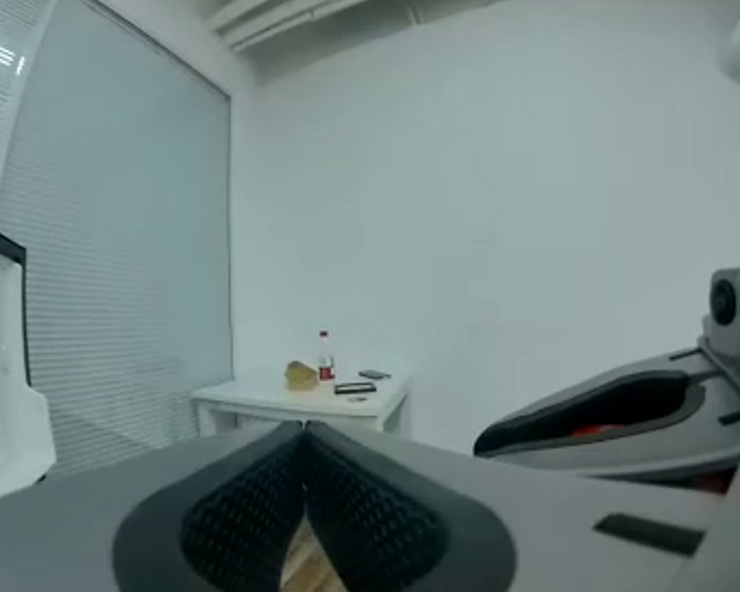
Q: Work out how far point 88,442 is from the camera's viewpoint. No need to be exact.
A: The depth is 30 inches.
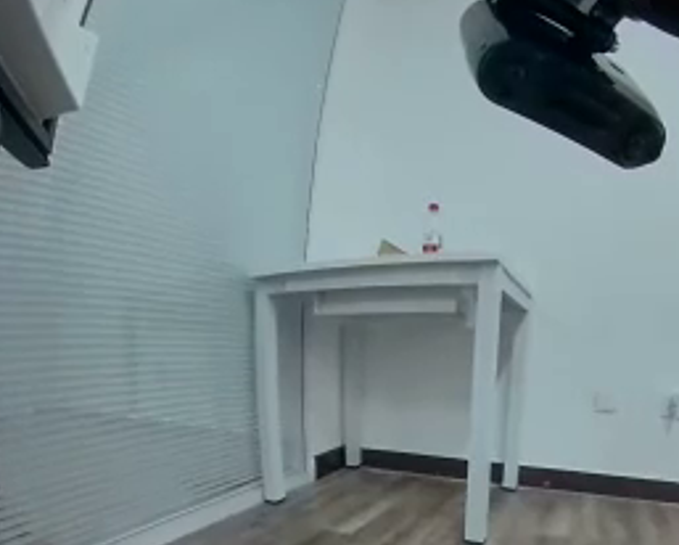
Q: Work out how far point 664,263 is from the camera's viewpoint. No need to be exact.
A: The depth is 45 inches.
